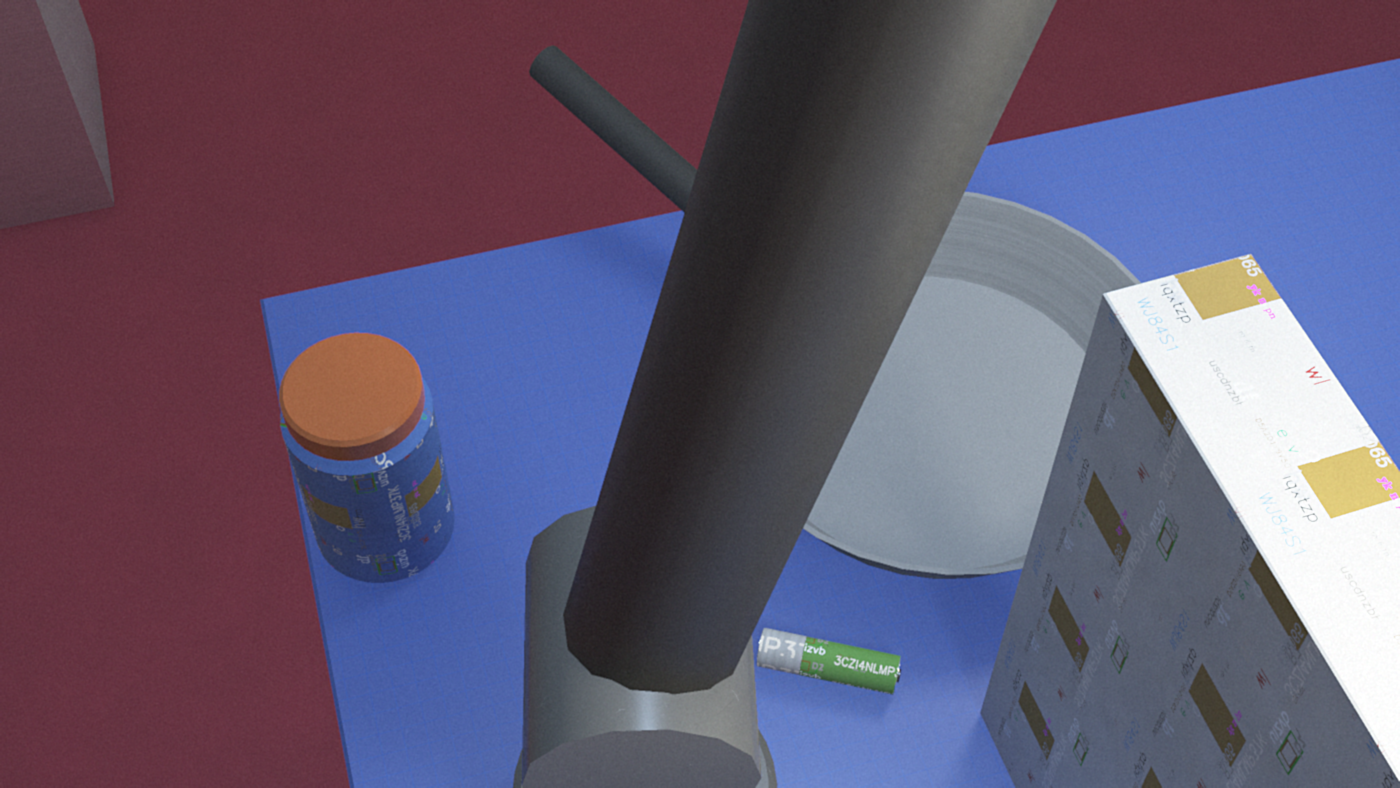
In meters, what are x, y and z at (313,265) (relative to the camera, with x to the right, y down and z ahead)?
(-0.417, -0.139, 1.925)

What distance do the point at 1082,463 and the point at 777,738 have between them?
24.9 centimetres

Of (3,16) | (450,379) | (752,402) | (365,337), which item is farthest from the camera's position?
(3,16)

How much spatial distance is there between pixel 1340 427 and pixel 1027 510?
0.344 m

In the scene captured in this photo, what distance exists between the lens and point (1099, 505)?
627mm

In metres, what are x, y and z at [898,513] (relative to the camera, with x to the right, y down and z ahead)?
(0.098, 0.059, 0.885)

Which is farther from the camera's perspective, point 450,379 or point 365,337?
point 450,379

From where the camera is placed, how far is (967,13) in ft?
1.237

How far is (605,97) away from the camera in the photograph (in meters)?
0.967

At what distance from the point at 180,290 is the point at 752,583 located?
1458mm

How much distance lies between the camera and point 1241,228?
1003 mm

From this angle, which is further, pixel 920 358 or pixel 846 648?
pixel 920 358

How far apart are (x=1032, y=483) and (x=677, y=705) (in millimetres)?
330

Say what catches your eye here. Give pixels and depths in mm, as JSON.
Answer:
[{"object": "battery", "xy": [828, 661], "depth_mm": 821}]

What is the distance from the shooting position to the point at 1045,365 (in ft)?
3.083

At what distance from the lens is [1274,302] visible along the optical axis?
0.576 metres

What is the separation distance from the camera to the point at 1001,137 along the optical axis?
204.4 cm

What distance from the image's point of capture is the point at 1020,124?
2056 millimetres
